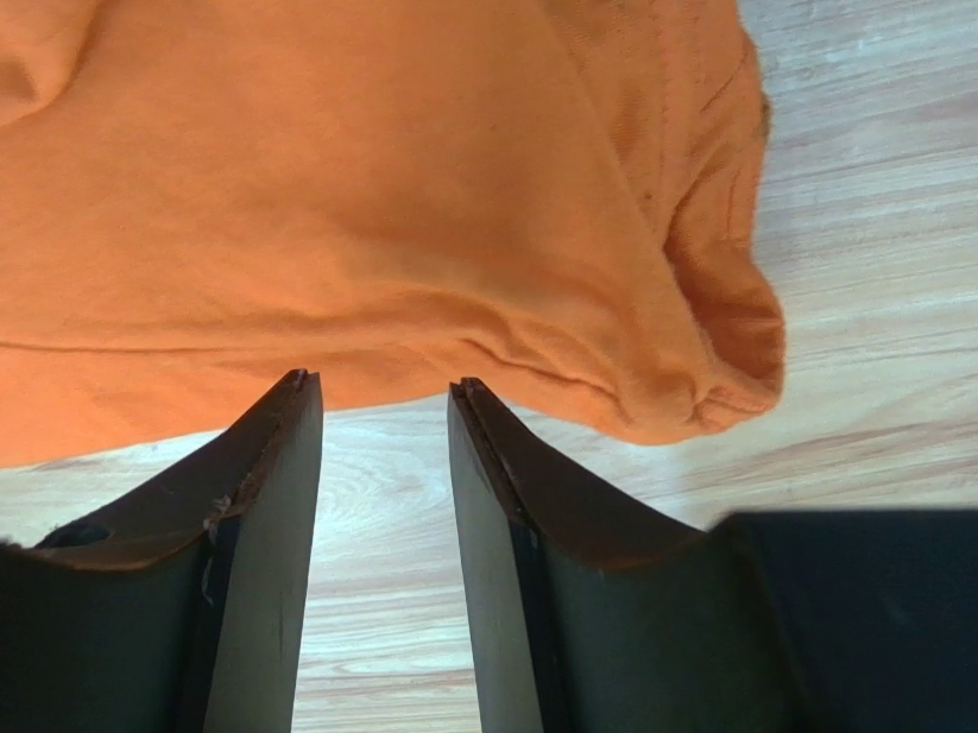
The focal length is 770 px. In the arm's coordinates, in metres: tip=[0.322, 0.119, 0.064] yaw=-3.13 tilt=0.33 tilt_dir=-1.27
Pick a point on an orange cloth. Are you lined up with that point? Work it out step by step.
Orange cloth: at (115, 143)
Going straight down, the gripper lands at: (397, 290)
Error right in the picture: about -0.066 m
Error up in the picture: about 0.032 m
Picture right, in the arm's axes = (cos(yaw), sin(yaw)) = (cos(-3.13), sin(-3.13)) = (-1.000, -0.012)
Picture up, in the arm's axes = (-sin(yaw), cos(yaw)) = (0.012, -1.000)
Move = error right * picture right + error up * picture up = -0.066 * (-1.000, -0.012) + 0.032 * (0.012, -1.000) = (0.066, -0.031) m
Target = tip + move = (0.322, 0.119) + (0.066, -0.031) = (0.388, 0.088) m
Length of the move = sqrt(0.066^2 + (-0.031)^2) = 0.073 m
Lined up (within 0.02 m)? 0.073 >= 0.02, so no
